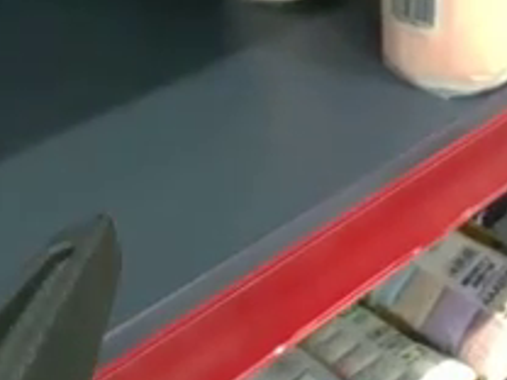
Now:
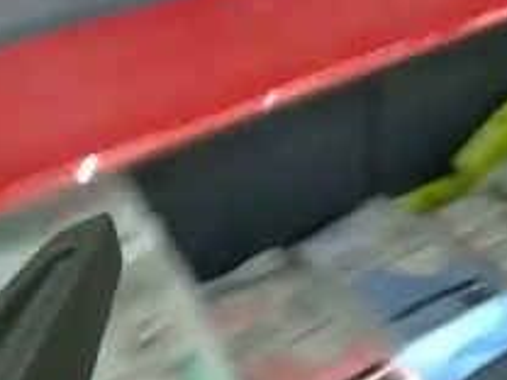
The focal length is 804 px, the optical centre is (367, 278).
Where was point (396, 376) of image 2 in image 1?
out of view
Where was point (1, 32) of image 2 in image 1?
out of view
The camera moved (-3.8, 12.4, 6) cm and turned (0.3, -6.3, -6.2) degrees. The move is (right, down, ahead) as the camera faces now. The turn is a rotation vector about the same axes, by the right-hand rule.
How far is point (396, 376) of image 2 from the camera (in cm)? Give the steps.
Match in image 1: out of view, so can't triangulate
Depth: about 61.3 cm
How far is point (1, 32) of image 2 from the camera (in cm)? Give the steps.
Match in image 1: out of view, so can't triangulate
Depth: about 21.7 cm
